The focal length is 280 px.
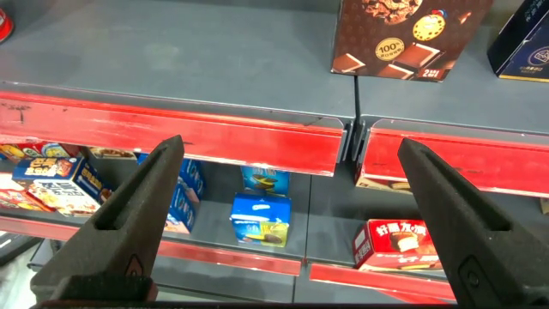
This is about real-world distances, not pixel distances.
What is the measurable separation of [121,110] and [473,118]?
0.878 ft

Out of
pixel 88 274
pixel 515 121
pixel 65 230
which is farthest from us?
pixel 65 230

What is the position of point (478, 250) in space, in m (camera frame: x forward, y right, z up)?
(0.077, 0.057, -0.027)

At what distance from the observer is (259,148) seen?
22.2cm

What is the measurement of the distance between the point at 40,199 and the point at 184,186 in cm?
28.4

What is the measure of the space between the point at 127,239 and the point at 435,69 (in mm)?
234

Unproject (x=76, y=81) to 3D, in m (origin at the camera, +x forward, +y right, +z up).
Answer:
(0.233, -0.164, 0.061)

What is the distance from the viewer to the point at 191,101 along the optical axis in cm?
21.9

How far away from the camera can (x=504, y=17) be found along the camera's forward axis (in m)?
0.28

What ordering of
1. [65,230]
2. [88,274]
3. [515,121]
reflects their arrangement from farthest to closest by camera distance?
[65,230], [515,121], [88,274]

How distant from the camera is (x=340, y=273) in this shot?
546 mm

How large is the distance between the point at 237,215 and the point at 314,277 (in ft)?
0.73

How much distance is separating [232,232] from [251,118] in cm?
40.9

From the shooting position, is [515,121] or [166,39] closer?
[515,121]

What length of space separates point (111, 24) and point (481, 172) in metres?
0.35

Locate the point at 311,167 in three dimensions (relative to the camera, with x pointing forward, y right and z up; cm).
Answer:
(22.6, 3.1, -1.1)

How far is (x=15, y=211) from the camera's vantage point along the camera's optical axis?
0.59 metres

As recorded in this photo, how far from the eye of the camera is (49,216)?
0.59 meters

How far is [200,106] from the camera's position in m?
0.22

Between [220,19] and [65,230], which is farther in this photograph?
[65,230]

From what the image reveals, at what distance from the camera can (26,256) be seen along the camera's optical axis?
97.0 centimetres

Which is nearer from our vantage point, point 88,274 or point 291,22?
point 88,274

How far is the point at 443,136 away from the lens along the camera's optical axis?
0.652ft
